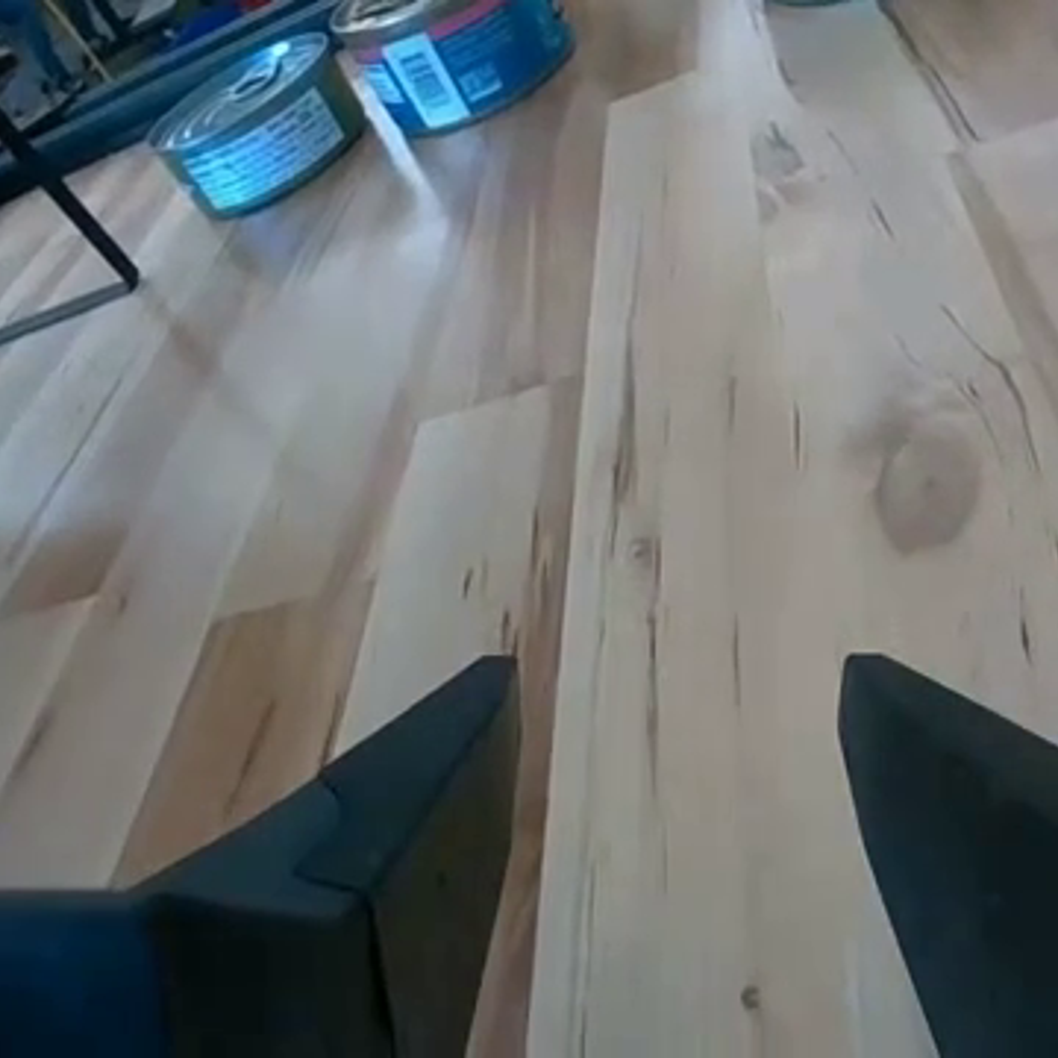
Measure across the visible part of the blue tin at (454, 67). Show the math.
Physical size ≈ 7.3 cm
Opposite edges: (360, 67), (559, 67)
Size in pixels = 559 - 360 = 199 px
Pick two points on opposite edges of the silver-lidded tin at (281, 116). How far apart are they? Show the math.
Physical size ≈ 7.8 cm
Opposite edges: (176, 179), (343, 79)
Size in pixels = √((343 - 176)² + (179 - 79)²) = 195 px
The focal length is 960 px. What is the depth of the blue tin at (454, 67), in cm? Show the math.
Distance = focal length · physical size / size in pixels = 960 · 7.3 / 199 = 35.2 cm
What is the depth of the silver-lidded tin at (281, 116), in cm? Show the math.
Distance = focal length · physical size / size in pixels = 960 · 7.8 / 195 = 38.4 cm
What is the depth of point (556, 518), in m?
0.19
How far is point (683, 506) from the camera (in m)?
0.18
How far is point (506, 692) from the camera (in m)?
0.09
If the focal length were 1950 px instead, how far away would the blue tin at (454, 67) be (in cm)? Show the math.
Distance = focal length · physical size / size in pixels = 1950 · 7.3 / 199 = 71.5 cm
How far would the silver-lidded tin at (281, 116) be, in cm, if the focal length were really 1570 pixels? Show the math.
Distance = focal length · physical size / size in pixels = 1570 · 7.8 / 195 = 62.8 cm
